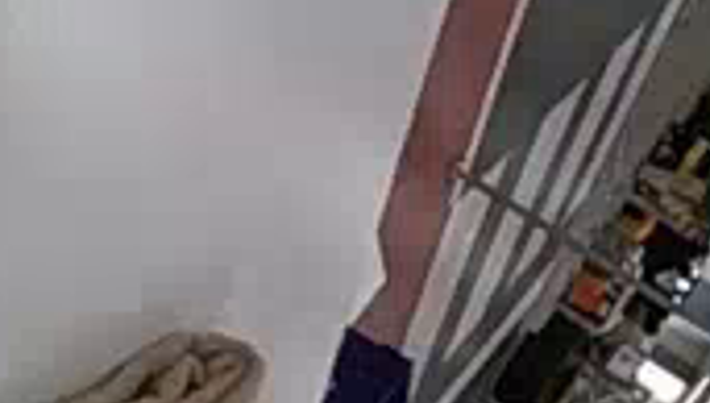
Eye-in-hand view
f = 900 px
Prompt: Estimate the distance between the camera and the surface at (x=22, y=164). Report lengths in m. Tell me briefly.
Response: Looks like 0.31m.

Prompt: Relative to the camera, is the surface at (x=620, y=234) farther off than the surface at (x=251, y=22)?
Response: Yep.

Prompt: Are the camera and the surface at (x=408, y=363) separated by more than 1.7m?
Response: Yep.

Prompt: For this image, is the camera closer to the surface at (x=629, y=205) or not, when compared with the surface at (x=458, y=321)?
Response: Nope.

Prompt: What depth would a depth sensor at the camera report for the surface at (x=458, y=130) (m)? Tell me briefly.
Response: 3.71m, roughly.

